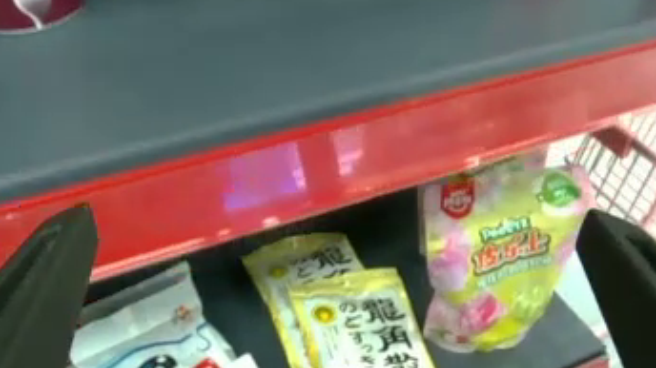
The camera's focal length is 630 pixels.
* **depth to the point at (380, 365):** 62.3 centimetres
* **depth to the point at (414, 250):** 76.6 centimetres
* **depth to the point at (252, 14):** 35.1 centimetres
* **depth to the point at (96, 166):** 24.8 centimetres
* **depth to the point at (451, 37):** 33.4 centimetres
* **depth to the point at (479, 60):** 31.5 centimetres
